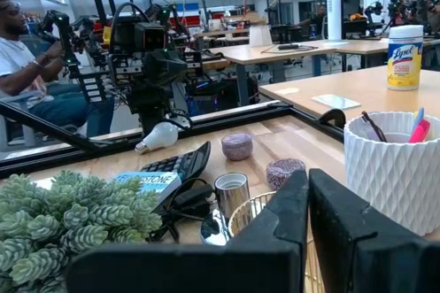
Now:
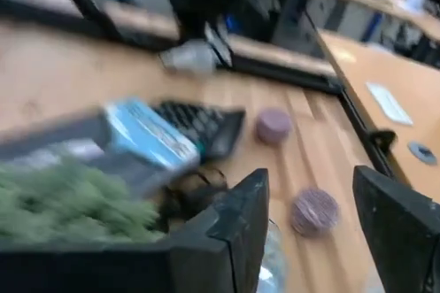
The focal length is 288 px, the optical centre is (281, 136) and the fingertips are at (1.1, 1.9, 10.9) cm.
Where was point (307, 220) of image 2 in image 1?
[278, 177]
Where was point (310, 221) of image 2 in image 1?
[281, 176]
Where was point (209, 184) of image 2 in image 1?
[195, 190]
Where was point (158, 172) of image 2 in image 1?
[153, 197]
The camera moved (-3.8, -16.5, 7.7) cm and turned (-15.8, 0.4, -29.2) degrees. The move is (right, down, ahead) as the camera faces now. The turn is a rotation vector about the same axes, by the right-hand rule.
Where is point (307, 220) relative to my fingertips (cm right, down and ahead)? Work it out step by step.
In image 1: (278, 177)
Lens distortion: small
Without the rotation = (278, 177) rotated by (15.8, -0.4, 29.2) degrees = (276, 93)
Parallax in y = 93 - 220 = -127 px
Pixels from centre = 93 - 136 = -43 px
Depth = (focal length * move down - pixels from centre * move ahead) / parallax = (288 * (-16.5) - (-43) * 7.7) / (-127) = (-4752 - (-331.1)) / (-127) = -4420.9 / (-127) = 34.8 cm
Right of the camera ≈ 3.1 cm
Down from the camera ≈ 10.3 cm
From the fingertips = (right, down, depth) - fingertips = (3.1, 10.3, 34.8) - (1.1, 1.9, 10.9) = (2.0, 8.4, 23.9) cm
Between the fingers? no
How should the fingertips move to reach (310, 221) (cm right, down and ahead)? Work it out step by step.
In image 1: (281, 176)
Lens distortion: small
Without the rotation = (281, 176) rotated by (15.8, -0.4, 29.2) degrees = (279, 94)
Parallax in y = 94 - 221 = -127 px
Pixels from centre = 94 - 136 = -42 px
Depth = (focal length * move down - pixels from centre * move ahead) / parallax = (288 * (-16.5) - (-42) * 7.7) / (-127) = (-4752 - (-323.4)) / (-127) = -4428.6 / (-127) = 34.9 cm
Right of the camera = (x - centre x) * depth / focal length = (310 - 281) * 34.9 / 288 = 3.5 cm
Down from the camera = (y - centre y) * depth / focal length = (221 - 136) * 34.9 / 288 = 10.3 cm
From the fingertips = (right, down, depth) - fingertips = (3.5, 10.3, 34.9) - (1.1, 1.9, 10.9) = (2.4, 8.4, 24.0) cm
Between the fingers? no
